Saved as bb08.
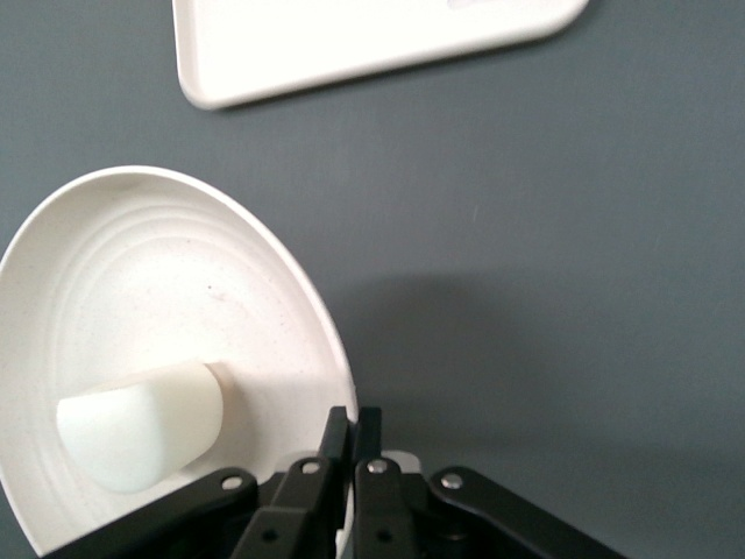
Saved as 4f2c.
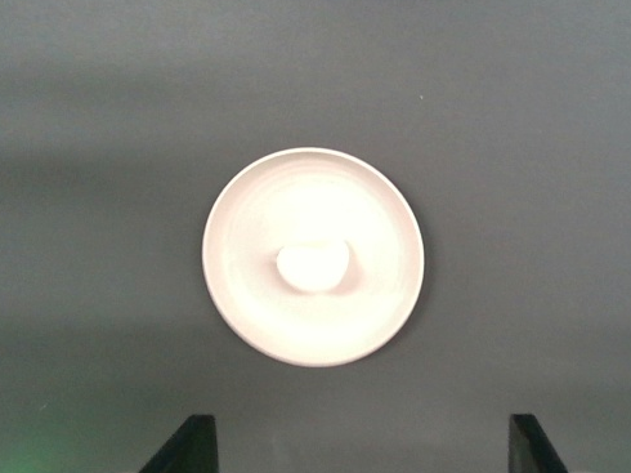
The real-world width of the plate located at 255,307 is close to 19.6 cm.
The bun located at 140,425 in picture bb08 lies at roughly 15.7 cm from the camera.
